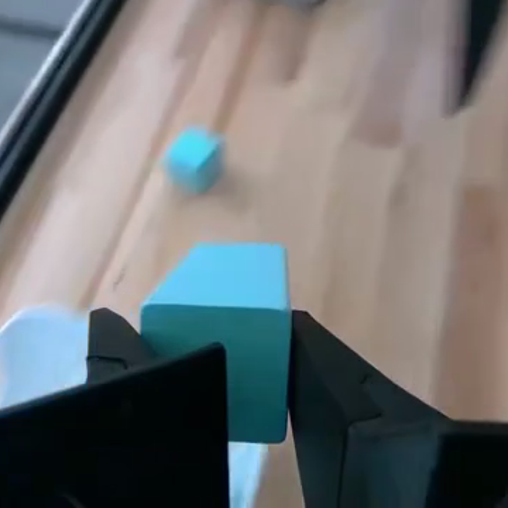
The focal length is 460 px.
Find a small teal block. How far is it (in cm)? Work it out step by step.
Pixel: (195, 153)
Opposite edges: (182, 186), (208, 133)
Apparent span = √((208 − 182)² + (186 − 133)²) = 59 px
True span ≈ 4.2 cm
Distance = focal length × true span / apparent span = 460 × 4.2 / 59 = 32.7 cm
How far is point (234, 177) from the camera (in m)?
0.340
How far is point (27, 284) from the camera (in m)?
0.315
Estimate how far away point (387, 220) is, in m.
0.315
